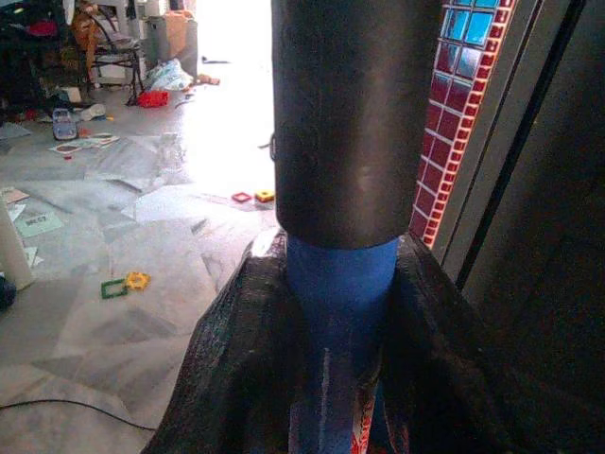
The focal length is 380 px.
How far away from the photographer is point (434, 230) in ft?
2.397

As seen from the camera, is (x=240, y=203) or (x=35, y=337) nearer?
(x=35, y=337)

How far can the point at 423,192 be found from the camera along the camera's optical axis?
732 mm

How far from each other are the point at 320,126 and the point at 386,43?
0.048ft

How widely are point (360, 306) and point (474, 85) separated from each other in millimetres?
626

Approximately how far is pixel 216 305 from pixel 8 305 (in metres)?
1.313

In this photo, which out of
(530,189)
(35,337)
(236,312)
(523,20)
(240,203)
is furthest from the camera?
(240,203)

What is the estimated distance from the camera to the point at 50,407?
0.867 meters

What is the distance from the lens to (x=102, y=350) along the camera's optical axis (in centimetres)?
99.5

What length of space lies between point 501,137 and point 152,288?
3.420ft

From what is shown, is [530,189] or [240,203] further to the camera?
[240,203]

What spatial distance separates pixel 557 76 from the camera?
1.906 feet

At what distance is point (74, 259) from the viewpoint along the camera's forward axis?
126.9 centimetres

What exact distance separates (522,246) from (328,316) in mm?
761

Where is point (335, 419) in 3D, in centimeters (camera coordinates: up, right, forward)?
(-4.4, 0.7, 8.5)

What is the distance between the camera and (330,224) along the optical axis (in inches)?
2.42

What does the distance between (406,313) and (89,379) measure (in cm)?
107.8

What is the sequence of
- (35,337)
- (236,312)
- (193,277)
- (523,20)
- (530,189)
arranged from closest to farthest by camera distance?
(236,312), (523,20), (530,189), (35,337), (193,277)

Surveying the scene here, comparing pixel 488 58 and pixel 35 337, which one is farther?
pixel 35 337

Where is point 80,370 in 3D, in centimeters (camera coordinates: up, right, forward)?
(-36.5, -55.3, 94.4)

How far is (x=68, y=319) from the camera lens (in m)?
1.065

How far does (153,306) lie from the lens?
113.5 centimetres

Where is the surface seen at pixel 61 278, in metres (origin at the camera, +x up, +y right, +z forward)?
(-0.175, -0.756, 1.190)
